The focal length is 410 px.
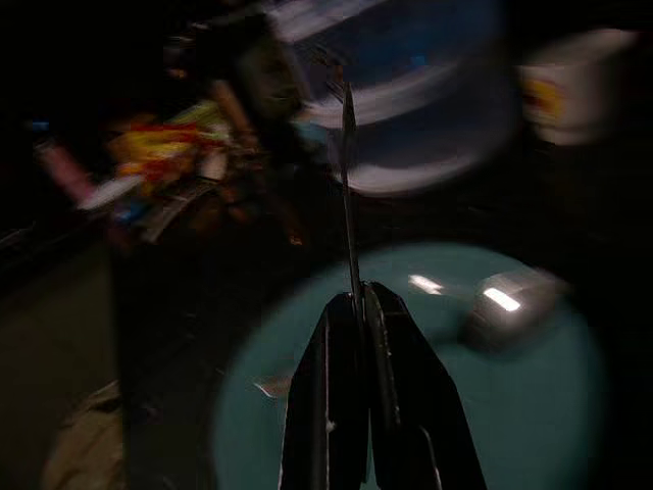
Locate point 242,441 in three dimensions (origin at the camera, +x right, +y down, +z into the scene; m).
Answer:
(-0.051, 0.122, 0.247)

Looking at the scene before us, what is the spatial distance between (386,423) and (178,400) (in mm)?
314

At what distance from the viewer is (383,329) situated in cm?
8.4

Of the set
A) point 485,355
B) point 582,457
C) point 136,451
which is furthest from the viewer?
point 136,451

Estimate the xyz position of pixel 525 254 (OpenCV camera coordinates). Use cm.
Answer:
(13.8, 1.0, 28.3)

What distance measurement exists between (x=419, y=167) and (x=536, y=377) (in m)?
0.26

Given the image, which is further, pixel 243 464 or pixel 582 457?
pixel 243 464

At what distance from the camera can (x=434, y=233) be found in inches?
14.17

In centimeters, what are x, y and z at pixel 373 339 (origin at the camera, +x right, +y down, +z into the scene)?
(1.0, 2.1, 8.6)

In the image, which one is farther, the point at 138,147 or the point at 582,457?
the point at 138,147

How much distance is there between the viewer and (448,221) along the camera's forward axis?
0.37 meters

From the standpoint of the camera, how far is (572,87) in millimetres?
360

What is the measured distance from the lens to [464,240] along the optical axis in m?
0.33

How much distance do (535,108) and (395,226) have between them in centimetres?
17.6

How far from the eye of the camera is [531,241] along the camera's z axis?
0.967 feet

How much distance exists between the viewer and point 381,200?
0.45m

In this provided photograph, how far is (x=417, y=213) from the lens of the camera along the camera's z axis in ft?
1.31

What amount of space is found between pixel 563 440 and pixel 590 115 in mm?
302

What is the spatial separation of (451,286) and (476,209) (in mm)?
113

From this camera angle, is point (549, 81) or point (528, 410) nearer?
point (528, 410)

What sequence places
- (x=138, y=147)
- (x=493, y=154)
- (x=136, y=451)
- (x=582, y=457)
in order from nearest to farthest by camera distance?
(x=582, y=457), (x=136, y=451), (x=493, y=154), (x=138, y=147)

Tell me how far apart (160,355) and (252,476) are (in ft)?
0.70

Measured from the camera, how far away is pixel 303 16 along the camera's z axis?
1.201 feet
